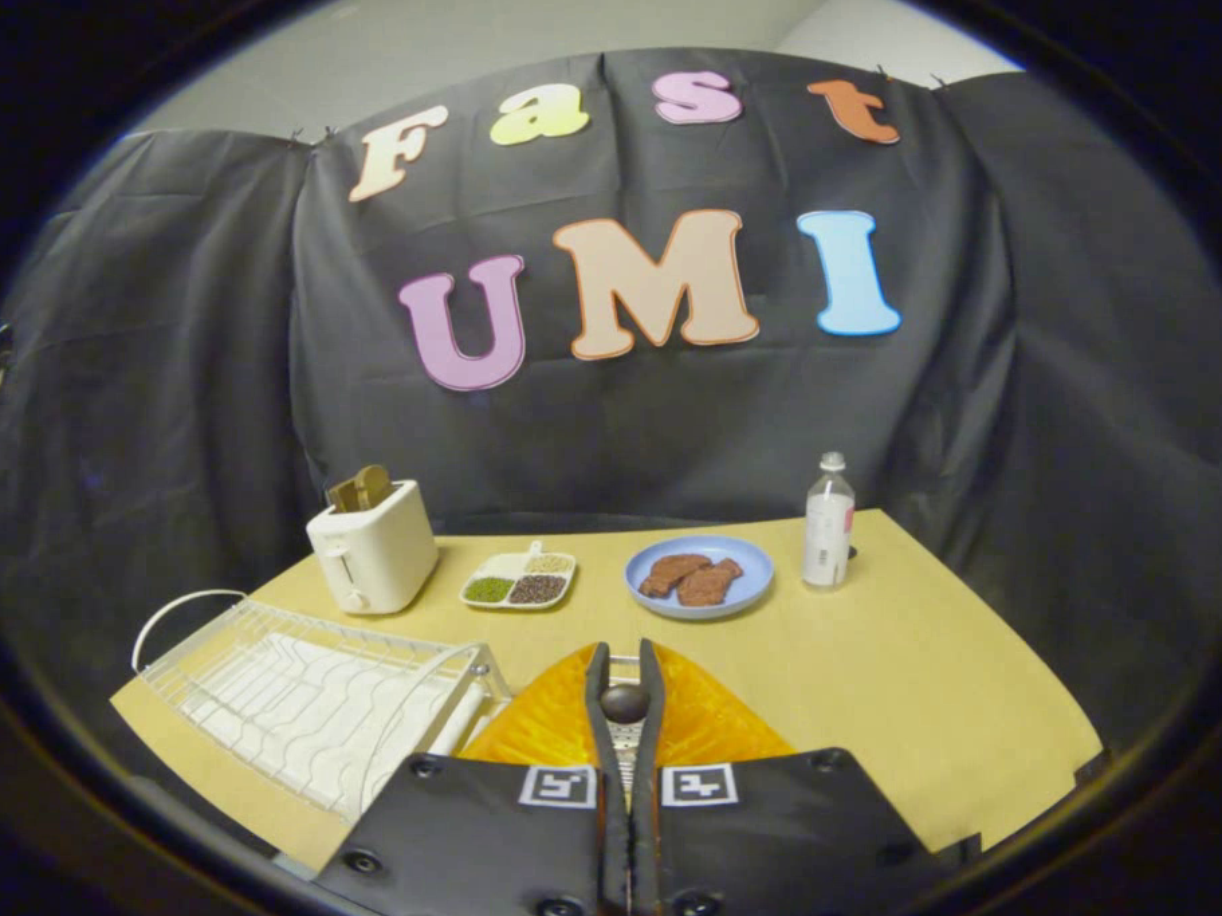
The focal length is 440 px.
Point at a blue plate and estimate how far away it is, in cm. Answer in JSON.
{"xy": [716, 547], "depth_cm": 64.2}
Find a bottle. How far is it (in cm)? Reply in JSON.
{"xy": [829, 510], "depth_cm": 49.7}
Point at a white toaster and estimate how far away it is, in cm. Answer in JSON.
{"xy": [377, 550], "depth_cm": 53.3}
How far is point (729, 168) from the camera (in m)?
0.660
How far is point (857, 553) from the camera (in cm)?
58.2
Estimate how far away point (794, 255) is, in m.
0.706
